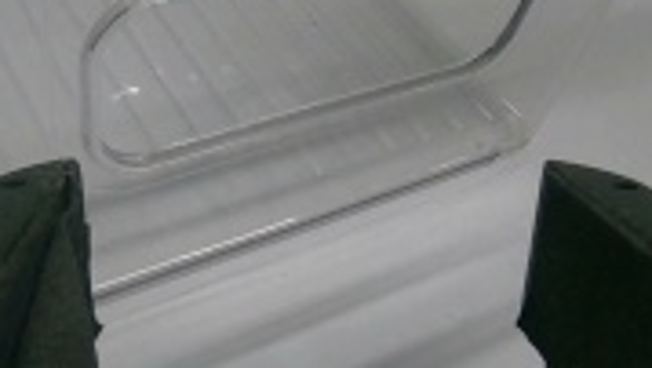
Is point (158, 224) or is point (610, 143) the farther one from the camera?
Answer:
point (610, 143)
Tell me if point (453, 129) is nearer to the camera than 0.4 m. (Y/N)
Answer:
Y
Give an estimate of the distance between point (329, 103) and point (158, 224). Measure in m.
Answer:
0.059
